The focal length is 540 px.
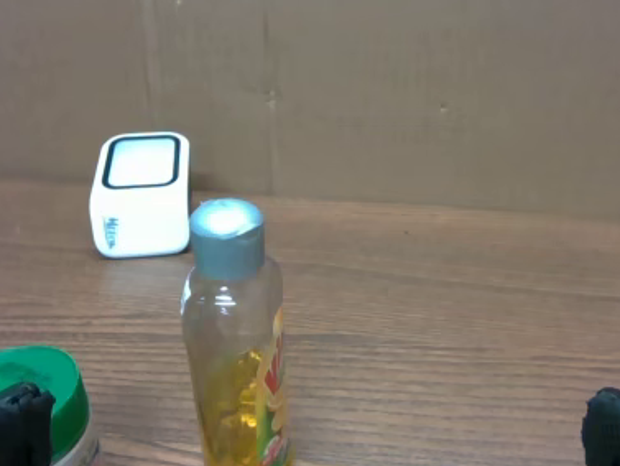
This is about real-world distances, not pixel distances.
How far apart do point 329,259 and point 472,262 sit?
0.450 feet

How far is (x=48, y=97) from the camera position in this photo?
66.7 cm

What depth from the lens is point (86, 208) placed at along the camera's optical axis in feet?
2.073

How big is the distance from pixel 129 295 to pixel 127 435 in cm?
15.9

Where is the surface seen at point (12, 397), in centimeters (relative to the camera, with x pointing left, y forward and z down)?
(4.8, 8.8, 2.6)

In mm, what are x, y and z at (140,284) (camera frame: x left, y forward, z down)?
(150, 481, 45)

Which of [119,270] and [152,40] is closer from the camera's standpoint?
[119,270]

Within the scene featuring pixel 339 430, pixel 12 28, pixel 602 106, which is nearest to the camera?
pixel 339 430

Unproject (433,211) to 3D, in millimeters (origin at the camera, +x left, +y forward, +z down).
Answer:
(-143, 612, -25)

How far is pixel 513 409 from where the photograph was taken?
340 millimetres

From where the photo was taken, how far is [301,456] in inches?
12.28

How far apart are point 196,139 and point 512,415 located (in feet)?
1.543

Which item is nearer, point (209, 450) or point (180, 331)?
point (209, 450)

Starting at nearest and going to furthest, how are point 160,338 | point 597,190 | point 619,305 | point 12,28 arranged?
point 160,338
point 619,305
point 597,190
point 12,28

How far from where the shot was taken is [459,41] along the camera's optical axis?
0.540 m

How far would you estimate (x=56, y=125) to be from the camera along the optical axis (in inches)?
26.85

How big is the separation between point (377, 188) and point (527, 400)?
332mm

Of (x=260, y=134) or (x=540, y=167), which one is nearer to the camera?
(x=540, y=167)

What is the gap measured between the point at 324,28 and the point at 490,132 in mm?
212

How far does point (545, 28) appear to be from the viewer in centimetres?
51.8

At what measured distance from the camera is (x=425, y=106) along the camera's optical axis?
22.67 inches

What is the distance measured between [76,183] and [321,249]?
367 millimetres

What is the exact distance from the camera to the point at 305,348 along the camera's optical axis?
39.8cm
